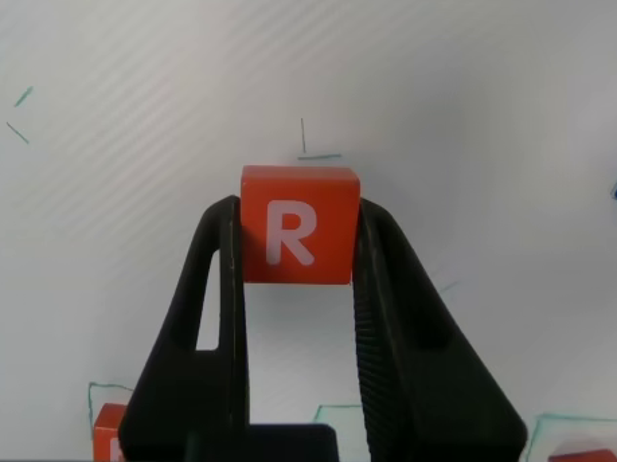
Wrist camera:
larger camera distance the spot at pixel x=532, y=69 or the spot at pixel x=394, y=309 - the spot at pixel x=532, y=69
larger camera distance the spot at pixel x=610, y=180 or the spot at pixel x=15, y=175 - the spot at pixel x=610, y=180
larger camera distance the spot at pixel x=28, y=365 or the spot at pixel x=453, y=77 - the spot at pixel x=28, y=365
